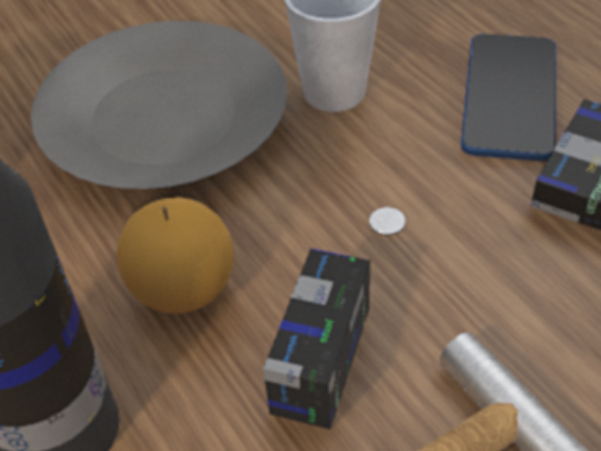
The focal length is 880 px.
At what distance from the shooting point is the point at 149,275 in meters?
0.536

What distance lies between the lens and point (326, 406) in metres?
0.498

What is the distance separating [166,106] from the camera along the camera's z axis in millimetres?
719

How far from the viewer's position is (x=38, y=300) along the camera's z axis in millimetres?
403

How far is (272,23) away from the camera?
79.5cm

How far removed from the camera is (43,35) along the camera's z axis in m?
0.800

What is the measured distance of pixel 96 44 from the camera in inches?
29.58

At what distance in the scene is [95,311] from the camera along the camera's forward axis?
58.5 centimetres

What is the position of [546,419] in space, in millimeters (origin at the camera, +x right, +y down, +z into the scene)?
(137, 108, 488)

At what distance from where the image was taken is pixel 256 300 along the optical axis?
23.07 inches
